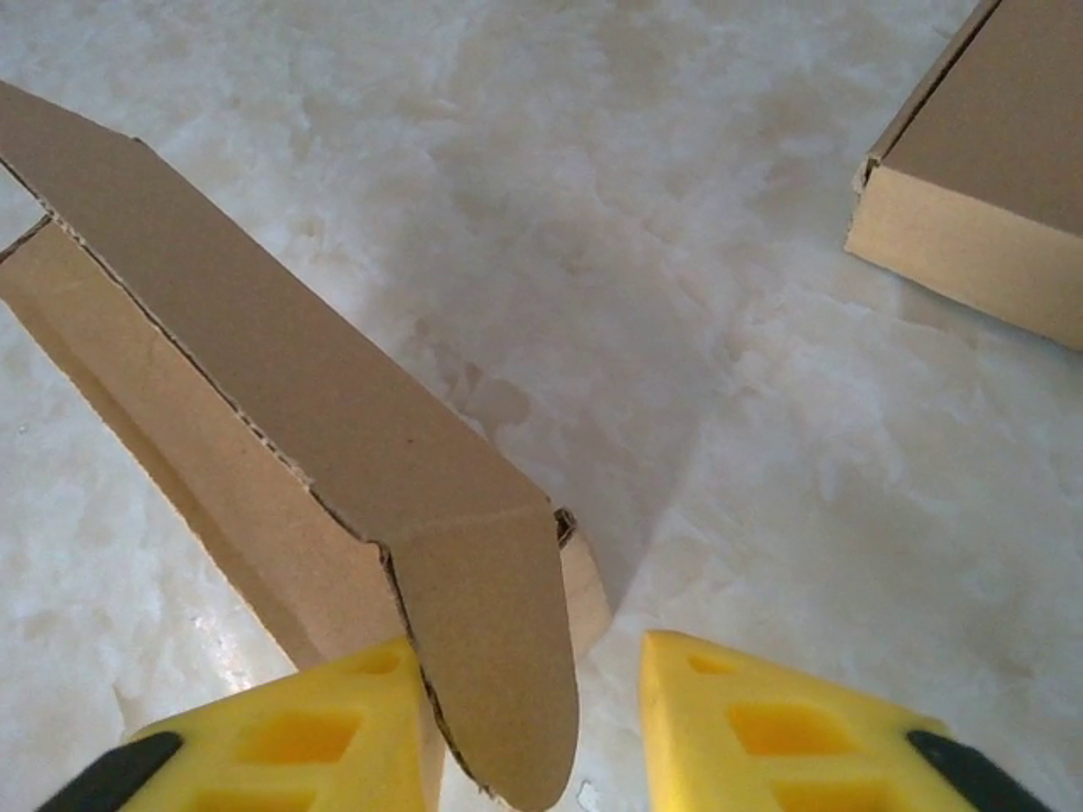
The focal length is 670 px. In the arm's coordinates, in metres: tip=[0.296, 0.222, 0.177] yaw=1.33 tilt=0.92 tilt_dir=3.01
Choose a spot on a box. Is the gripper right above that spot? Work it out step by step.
Box: pixel (972, 178)
Where the gripper would land: (550, 667)
Gap right in the picture: about 0.150 m
Gap up in the picture: about 0.179 m
Picture right, in the arm's axes = (cos(yaw), sin(yaw)) = (cos(1.33), sin(1.33)) = (0.238, 0.971)
Picture up, in the arm's axes = (-sin(yaw), cos(yaw)) = (-0.971, 0.238)
Move = gap right * picture right + gap up * picture up = 0.150 * (0.238, 0.971) + 0.179 * (-0.971, 0.238) = (-0.138, 0.188) m
Goal = tip + move = (0.296, 0.222) + (-0.138, 0.188) = (0.158, 0.410) m
Distance to move = sqrt((-0.138)^2 + 0.188^2) = 0.233 m
Lined up (within 0.02 m)? 0.233 >= 0.02, so no
